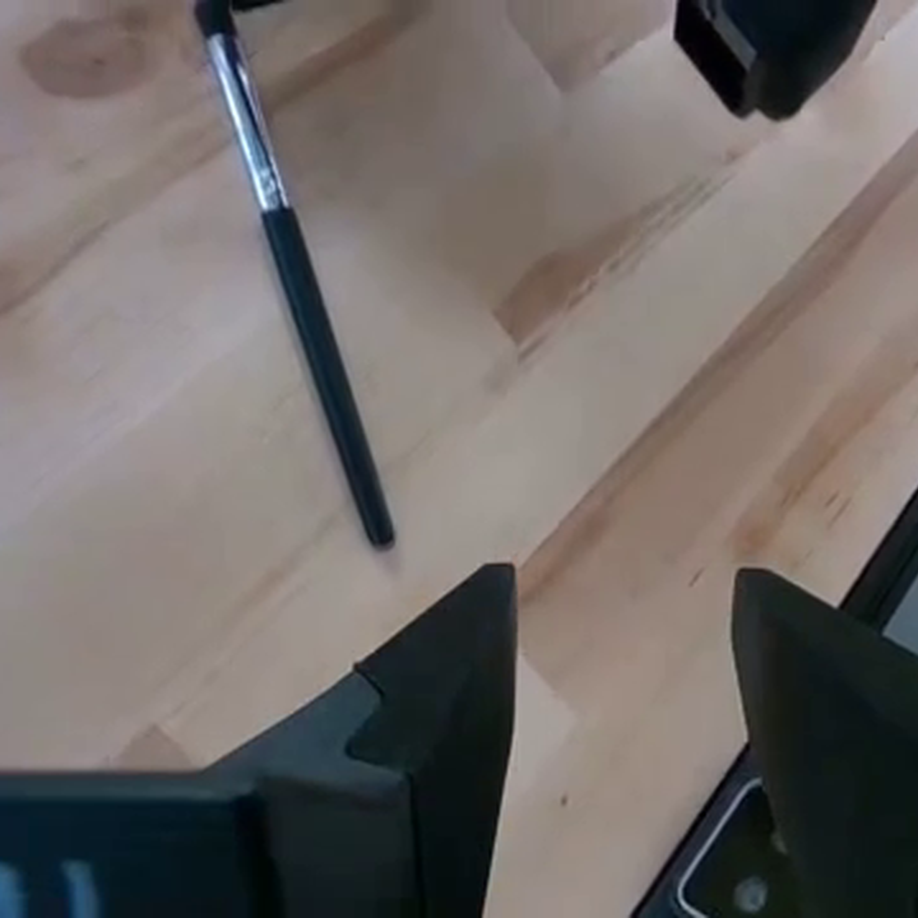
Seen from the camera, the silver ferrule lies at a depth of 18.9 cm.
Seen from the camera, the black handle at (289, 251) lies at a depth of 19.2 cm.
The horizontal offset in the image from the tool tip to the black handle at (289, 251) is 7.5 cm to the left.
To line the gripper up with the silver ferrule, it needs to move 8.8 cm to the left.
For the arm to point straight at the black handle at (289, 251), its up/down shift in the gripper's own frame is 3.7 cm up.
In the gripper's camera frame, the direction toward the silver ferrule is up.
